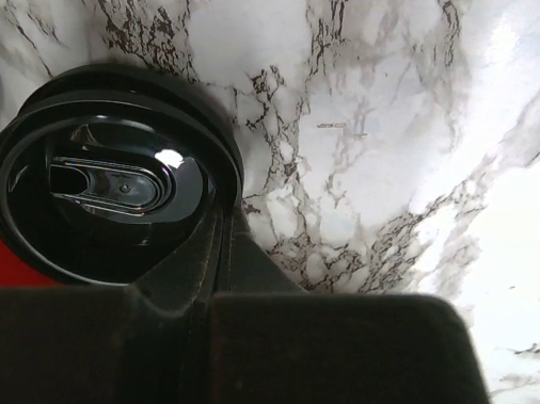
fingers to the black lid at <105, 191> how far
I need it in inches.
Roughly 2.0 in
